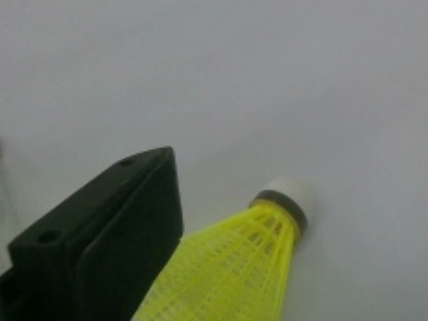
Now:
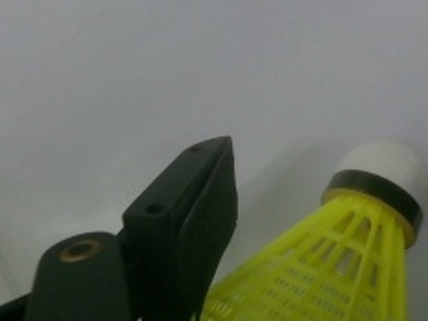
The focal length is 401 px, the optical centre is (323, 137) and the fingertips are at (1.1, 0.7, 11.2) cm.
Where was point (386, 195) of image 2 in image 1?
[288, 208]
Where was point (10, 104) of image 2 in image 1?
[43, 116]
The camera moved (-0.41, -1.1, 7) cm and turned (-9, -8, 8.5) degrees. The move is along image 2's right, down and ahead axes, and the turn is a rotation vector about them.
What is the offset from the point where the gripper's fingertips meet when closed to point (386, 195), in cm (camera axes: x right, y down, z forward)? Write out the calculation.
Same point in image 1: (288, 208)
Lens distortion: small
Without the rotation = (288, 208) rotated by (9, 8, -8.5) degrees = (350, 145)
Disparity in y = 145 - 195 = -50 px
Pixels from centre = 145 - 137 = 8 px
Depth = (focal length * move down - pixels from centre * move ahead) / disparity = (401 * (-1.1) - 8 * 7) / (-50) = (-441.1 - 56) / (-50) = -497.1 / (-50) = 9.9 cm
Right of the camera = (x - centre x) * depth / focal length = (386 - 323) * 9.9 / 401 = 1.6 cm
Down from the camera = (y - centre y) * depth / focal length = (195 - 137) * 9.9 / 401 = 1.4 cm
Offset = (right, down, depth) - fingertips = (1.6, 1.4, 9.9) - (1.1, 0.7, 11.2) = (0.5, 0.7, -1.3) cm
Between the fingers? yes
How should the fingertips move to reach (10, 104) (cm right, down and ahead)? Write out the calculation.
Same point in image 1: (43, 116)
Lens distortion: small
Without the rotation = (43, 116) rotated by (9, 8, -8.5) degrees = (112, 91)
Disparity in x = 112 - 10 = 102 px
Pixels from centre = 112 - 323 = -211 px
Depth = (focal length * move right - pixels from centre * move ahead) / disparity = (401 * (-0.41) - (-211) * 7) / 102 = (-164.41 - (-1477)) / 102 = 1312.59 / 102 = 12.9 cm
Right of the camera = (x - centre x) * depth / focal length = (10 - 323) * 12.9 / 401 = -10.1 cm
Down from the camera = (y - centre y) * depth / focal length = (104 - 137) * 12.9 / 401 = -1.1 cm
Offset = (right, down, depth) - fingertips = (-10.1, -1.1, 12.9) - (1.1, 0.7, 11.2) = (-11.2, -1.8, 1.7) cm
Between the fingers? no
